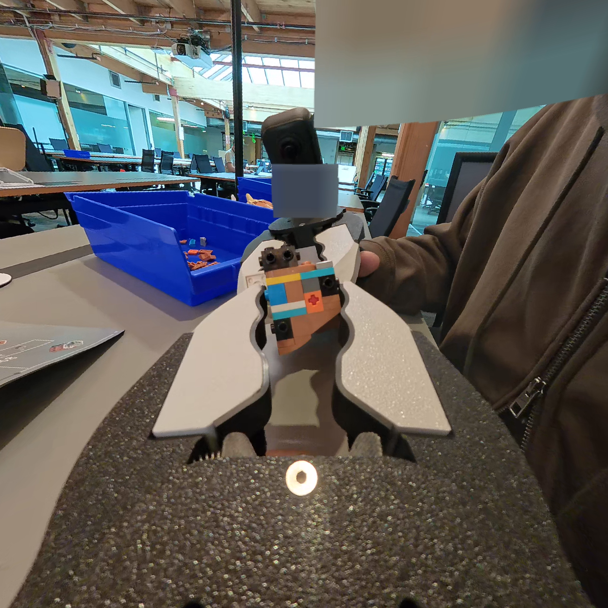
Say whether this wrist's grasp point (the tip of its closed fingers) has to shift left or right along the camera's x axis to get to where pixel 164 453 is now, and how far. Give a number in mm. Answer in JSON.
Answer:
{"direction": "left", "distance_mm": 31}

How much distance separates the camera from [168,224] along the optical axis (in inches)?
20.93

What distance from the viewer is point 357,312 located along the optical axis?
0.103 meters

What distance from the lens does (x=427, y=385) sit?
72mm

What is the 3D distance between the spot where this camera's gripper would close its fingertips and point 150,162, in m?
5.864

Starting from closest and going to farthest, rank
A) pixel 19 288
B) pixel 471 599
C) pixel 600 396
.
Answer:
1. pixel 471 599
2. pixel 600 396
3. pixel 19 288

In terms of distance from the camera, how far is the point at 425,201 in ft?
14.576

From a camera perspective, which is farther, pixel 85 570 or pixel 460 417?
pixel 460 417

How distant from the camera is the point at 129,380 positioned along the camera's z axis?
0.710 feet

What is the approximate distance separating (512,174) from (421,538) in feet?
1.009

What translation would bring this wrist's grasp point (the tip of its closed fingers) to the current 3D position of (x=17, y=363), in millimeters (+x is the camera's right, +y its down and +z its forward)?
(-208, 53, 41)

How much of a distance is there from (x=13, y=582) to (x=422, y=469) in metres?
0.187

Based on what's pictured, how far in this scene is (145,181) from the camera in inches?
86.89

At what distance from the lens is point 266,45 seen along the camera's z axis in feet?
16.198

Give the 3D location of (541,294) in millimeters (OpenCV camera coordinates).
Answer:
(158, -6, 170)

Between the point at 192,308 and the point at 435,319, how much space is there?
380 mm

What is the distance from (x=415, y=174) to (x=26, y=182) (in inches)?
88.87

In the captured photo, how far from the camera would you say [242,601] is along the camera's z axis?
37 millimetres

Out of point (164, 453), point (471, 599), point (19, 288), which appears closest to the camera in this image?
point (471, 599)

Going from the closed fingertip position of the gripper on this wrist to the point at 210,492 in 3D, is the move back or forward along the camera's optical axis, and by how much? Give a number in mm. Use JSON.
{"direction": "back", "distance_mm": 96}

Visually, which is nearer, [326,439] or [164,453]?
[164,453]

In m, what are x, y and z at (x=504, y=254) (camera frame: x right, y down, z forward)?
(0.164, -0.040, 0.209)

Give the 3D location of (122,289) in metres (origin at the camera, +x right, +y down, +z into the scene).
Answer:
(-0.250, -0.019, 0.350)

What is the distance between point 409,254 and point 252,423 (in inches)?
12.76

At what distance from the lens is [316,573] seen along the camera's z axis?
0.039m

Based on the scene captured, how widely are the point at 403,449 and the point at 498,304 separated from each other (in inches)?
7.77

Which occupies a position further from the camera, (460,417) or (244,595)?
(460,417)
